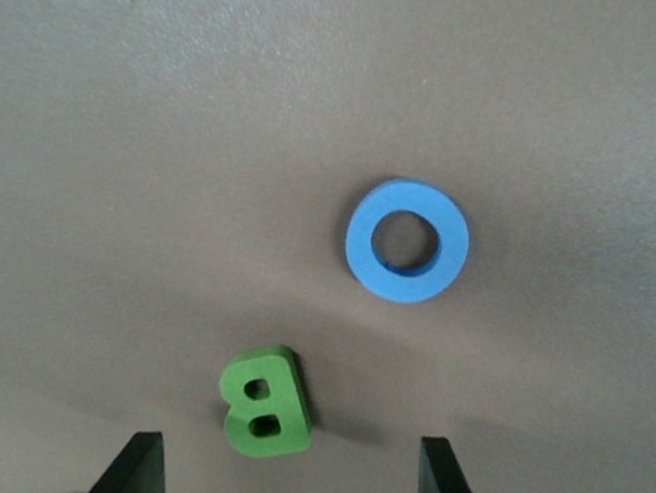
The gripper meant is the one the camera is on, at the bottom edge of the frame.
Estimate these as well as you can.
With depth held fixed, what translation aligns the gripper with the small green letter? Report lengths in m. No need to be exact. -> left by 0.01 and up by 0.01
